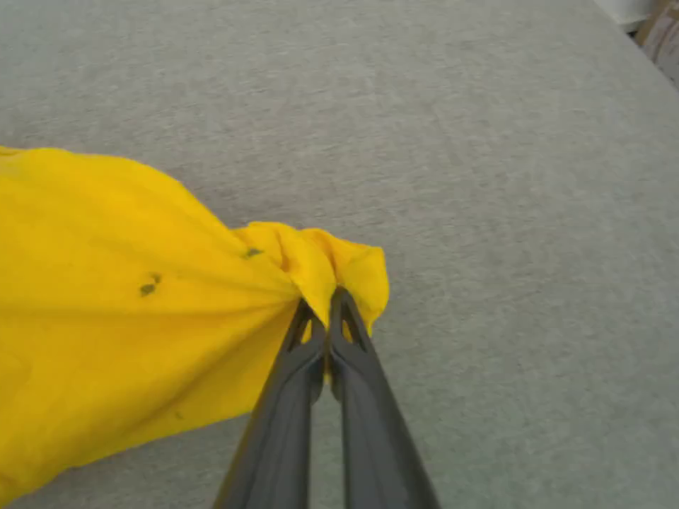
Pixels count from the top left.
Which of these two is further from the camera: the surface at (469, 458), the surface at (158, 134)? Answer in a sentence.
For the surface at (469, 458) versus the surface at (158, 134), the deeper object is the surface at (158, 134).
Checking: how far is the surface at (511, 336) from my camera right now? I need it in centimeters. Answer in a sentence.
Seen from the camera, the surface at (511, 336) lies at a depth of 15.4 centimeters.
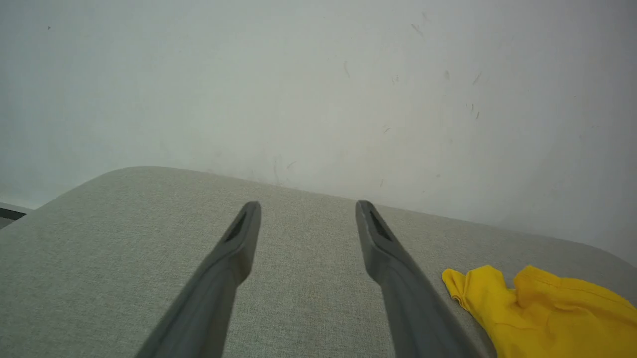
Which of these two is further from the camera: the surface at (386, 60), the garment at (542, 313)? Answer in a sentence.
For the surface at (386, 60) versus the garment at (542, 313), the deeper object is the surface at (386, 60).
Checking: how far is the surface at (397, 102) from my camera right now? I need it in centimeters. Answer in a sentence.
Seen from the camera, the surface at (397, 102) lies at a depth of 51.5 centimeters.
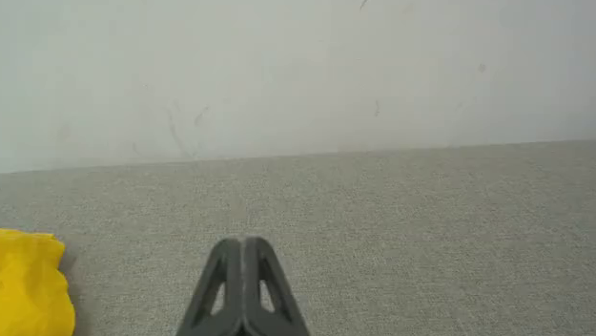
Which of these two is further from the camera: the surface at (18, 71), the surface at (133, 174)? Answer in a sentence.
For the surface at (18, 71) versus the surface at (133, 174), the deeper object is the surface at (18, 71).
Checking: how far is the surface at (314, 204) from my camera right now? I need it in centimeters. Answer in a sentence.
Seen from the camera, the surface at (314, 204) lies at a depth of 39.2 centimeters.
